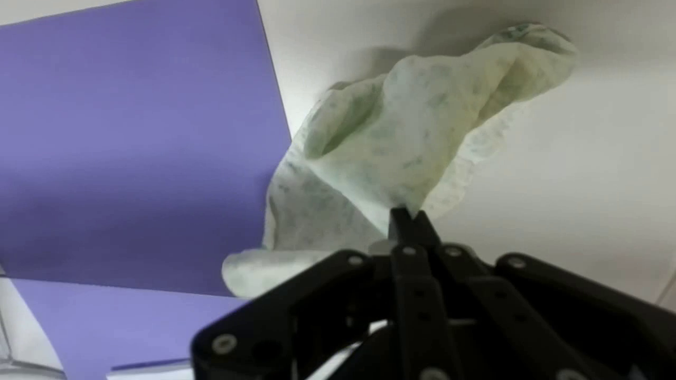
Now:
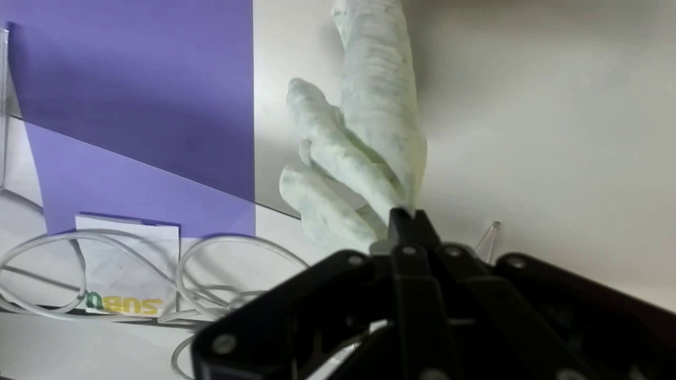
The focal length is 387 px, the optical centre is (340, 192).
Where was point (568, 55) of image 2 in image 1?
out of view
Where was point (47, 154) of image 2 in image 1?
[52, 311]
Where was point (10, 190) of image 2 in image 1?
[22, 361]
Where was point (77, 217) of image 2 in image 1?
[109, 376]
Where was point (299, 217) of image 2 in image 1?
hidden
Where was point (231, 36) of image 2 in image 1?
[245, 98]
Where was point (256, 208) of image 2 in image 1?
hidden
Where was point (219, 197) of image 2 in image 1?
hidden
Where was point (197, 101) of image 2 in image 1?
[222, 198]
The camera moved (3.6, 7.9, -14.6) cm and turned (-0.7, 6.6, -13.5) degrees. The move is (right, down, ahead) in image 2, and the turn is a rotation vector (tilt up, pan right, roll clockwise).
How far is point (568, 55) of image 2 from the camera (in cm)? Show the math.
Match in image 1: out of view, so can't triangulate
Depth ≈ 44.5 cm
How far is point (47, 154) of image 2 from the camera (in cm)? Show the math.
Match in image 1: (52, 311)
Lens distortion: small
With the camera's turn undone = (52, 311) rotated by (0.7, -6.6, 13.5) degrees = (-45, 235)
Shift in x = -45 - 47 = -92 px
Pixels from centre = -45 - 340 = -385 px
Depth = (focal length × move right - pixels from centre × move ahead) / shift = (387 × 3.6 - (-385) × (-14.6)) / (-92) = (1393.2 - 5621) / (-92) = -4227.8 / (-92) = 46.0 cm
